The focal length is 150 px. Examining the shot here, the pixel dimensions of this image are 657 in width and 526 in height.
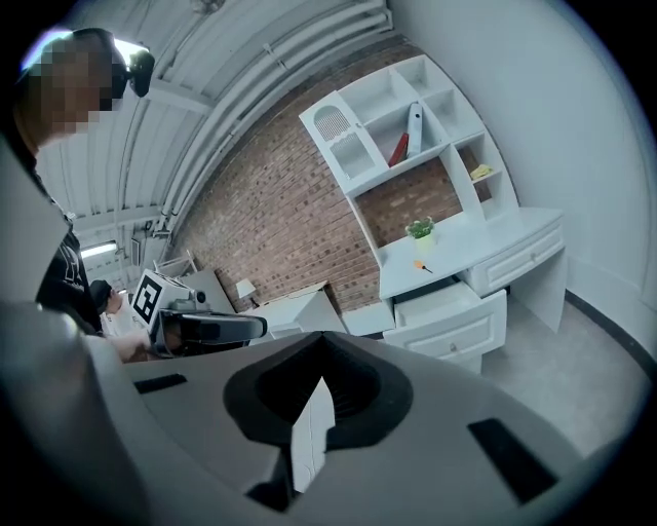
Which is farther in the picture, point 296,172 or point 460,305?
point 296,172

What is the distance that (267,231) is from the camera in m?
1.551

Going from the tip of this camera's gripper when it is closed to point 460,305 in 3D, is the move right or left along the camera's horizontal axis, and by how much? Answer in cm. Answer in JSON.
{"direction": "right", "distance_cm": 60.7}

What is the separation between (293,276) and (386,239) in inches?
38.64

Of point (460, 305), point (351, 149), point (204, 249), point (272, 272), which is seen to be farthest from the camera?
point (204, 249)

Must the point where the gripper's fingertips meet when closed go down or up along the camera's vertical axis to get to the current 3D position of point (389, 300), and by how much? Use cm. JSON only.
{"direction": "down", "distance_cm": 15.6}

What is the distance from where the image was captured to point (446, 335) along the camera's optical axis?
0.356 metres

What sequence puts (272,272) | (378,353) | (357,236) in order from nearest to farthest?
(378,353)
(357,236)
(272,272)

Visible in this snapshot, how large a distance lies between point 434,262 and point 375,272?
2.170ft

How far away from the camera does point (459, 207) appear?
0.921 m

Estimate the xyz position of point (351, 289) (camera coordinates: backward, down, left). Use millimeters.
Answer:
(-1394, 300, -246)

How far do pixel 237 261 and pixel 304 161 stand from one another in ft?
4.676

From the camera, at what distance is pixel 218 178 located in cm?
162.1

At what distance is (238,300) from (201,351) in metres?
2.226

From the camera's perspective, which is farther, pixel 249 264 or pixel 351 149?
pixel 249 264

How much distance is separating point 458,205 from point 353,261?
959mm

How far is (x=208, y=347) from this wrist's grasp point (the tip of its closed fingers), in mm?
164

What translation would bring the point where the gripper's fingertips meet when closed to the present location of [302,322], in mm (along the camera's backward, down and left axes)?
(-852, 375, 141)

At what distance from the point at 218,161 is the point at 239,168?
44.2 centimetres

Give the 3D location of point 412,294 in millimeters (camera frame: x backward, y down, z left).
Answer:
(-719, 193, -448)

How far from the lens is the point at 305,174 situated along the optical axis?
4.150 feet

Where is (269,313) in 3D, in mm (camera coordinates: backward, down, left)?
(-1257, 498, 483)

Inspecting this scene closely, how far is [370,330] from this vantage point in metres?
1.386

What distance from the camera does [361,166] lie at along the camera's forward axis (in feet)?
2.749

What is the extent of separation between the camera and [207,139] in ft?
3.788

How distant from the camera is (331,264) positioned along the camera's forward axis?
4.601 ft

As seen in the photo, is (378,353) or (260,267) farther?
(260,267)
